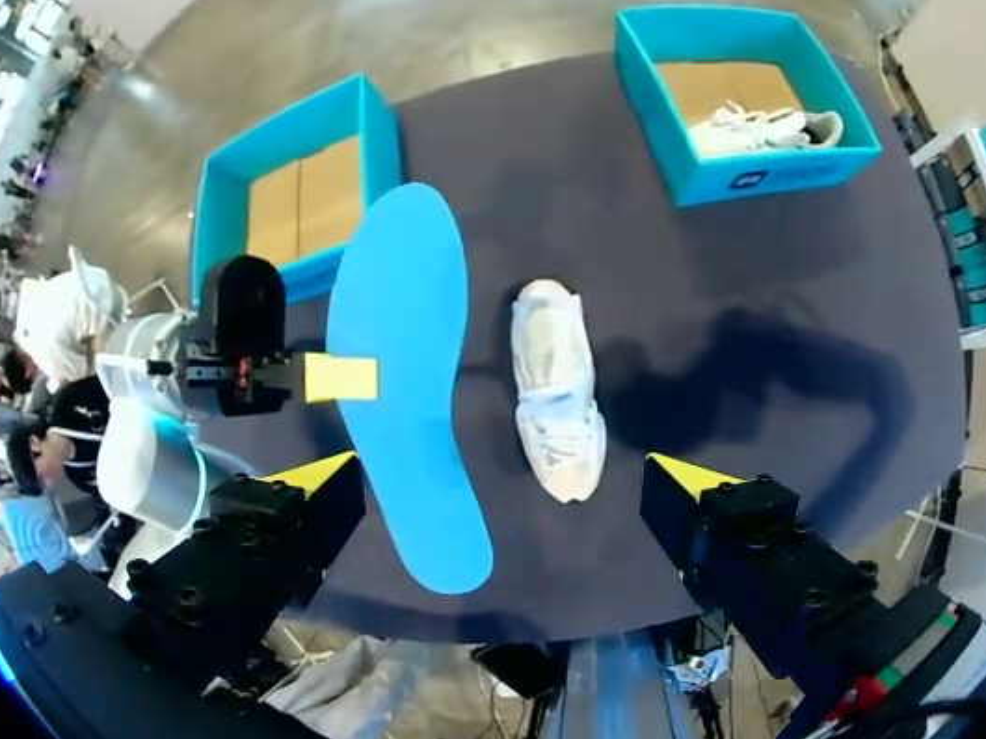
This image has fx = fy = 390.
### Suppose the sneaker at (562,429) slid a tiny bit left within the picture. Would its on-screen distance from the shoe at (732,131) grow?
yes

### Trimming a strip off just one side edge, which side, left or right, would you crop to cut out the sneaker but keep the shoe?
left

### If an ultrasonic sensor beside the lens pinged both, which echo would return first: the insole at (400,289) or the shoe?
the insole

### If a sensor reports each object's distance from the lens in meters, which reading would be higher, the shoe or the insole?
the shoe

